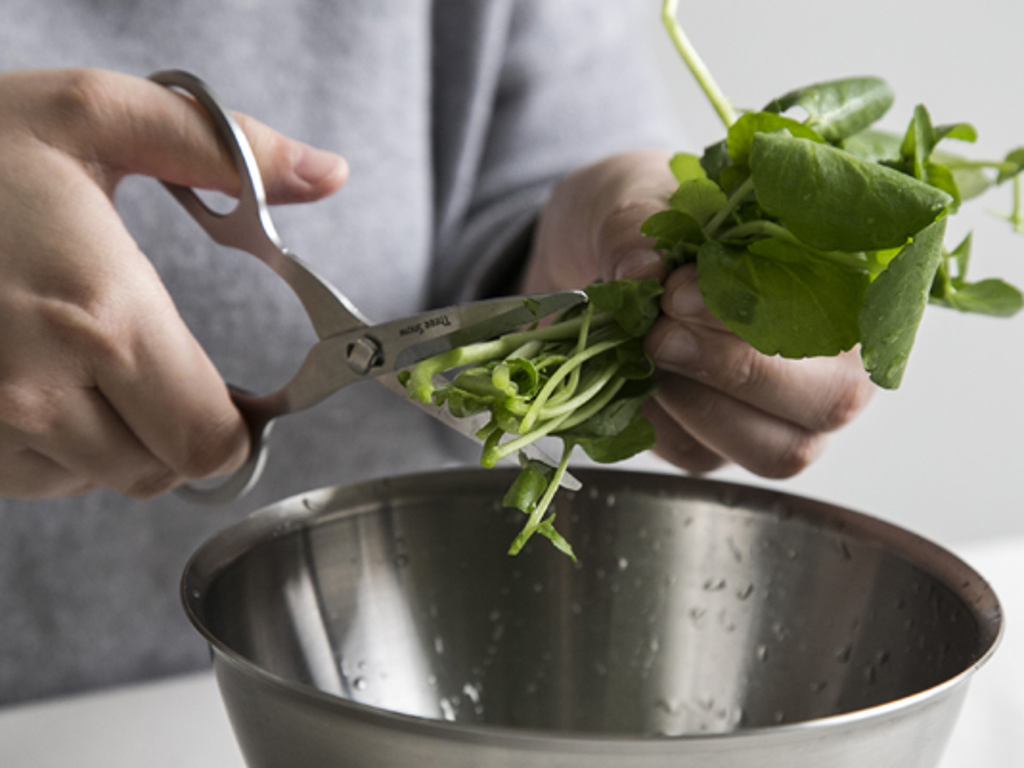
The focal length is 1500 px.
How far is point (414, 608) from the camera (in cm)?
48.6
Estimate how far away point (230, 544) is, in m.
0.422
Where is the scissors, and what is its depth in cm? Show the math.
Pixel: (333, 316)
Opposite edges: (150, 79), (575, 489)
Apparent size = sqrt((575 - 150)^2 + (489 - 79)^2) = 591 px
Physical size ≈ 17.4 cm
Distance from the camera = focal length * physical size / apparent size = 1500 * 17.4 / 591 = 44.2 cm
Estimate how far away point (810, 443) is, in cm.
48.2
